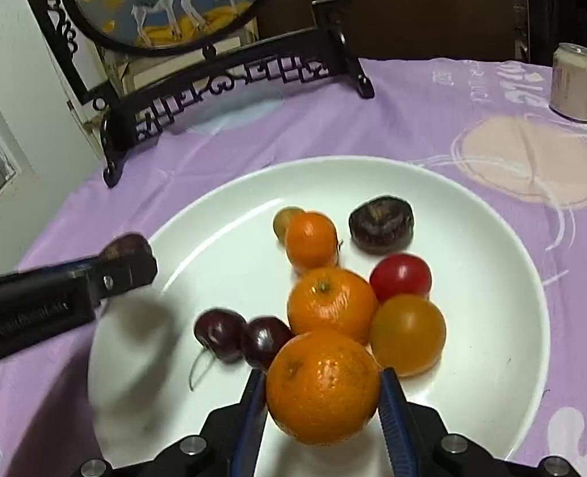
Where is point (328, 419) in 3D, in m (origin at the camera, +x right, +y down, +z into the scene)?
(0.010, 0.053, 0.093)

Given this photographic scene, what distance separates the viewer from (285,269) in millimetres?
228

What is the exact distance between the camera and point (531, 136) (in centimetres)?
28.5

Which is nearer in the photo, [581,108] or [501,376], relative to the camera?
[501,376]

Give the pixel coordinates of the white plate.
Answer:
[502,271]

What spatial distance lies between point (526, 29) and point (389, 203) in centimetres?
101.7

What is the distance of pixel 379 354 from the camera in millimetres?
149

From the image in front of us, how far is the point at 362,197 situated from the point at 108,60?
1532mm

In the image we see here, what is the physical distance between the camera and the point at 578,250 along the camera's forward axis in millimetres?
180

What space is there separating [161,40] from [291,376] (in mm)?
474

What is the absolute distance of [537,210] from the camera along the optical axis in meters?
0.216

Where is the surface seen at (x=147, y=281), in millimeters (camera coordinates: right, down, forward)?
(-77, 20, 174)

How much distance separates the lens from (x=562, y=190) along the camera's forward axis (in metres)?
0.222

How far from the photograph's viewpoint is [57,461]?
0.535 feet

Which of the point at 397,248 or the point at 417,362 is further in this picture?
the point at 397,248

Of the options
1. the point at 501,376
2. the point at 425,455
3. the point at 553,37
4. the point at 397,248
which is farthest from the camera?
the point at 553,37

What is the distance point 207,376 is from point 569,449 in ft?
0.651

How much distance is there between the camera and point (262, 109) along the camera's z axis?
1.592 ft
